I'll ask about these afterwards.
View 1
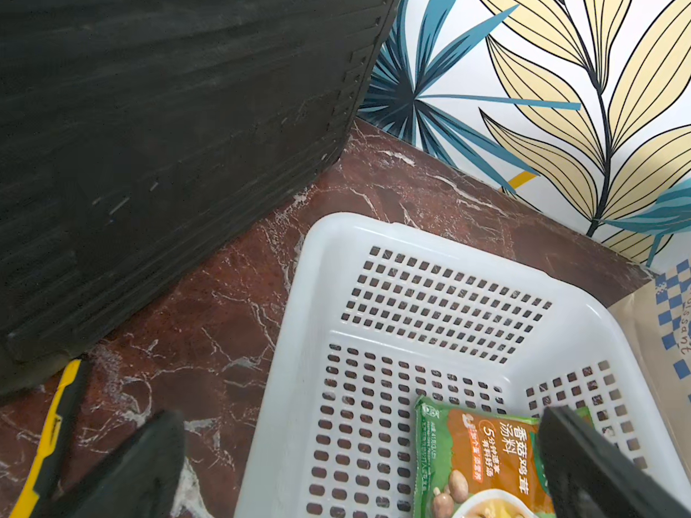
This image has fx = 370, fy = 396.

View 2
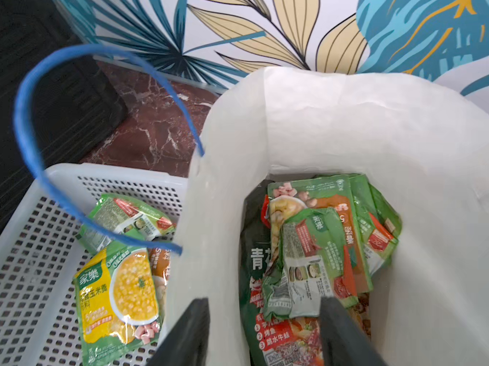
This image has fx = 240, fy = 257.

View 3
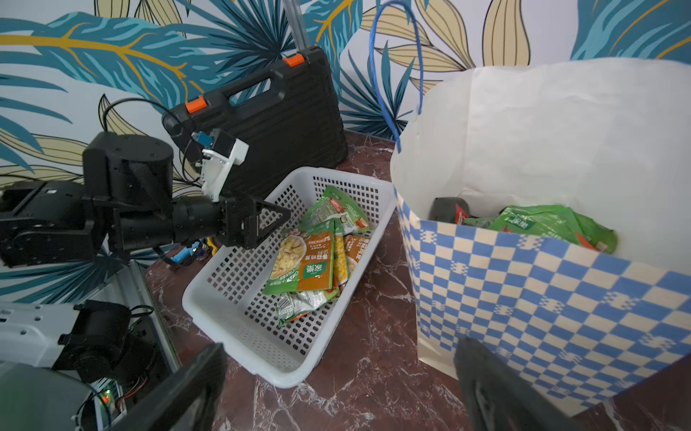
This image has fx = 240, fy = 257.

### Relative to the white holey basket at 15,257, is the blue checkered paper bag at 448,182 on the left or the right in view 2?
Right

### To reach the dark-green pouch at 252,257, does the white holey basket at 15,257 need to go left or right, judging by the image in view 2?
Right

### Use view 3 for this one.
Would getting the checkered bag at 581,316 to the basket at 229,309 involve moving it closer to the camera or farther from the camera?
Farther

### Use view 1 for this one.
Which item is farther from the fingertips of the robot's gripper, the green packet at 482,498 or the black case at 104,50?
The green packet

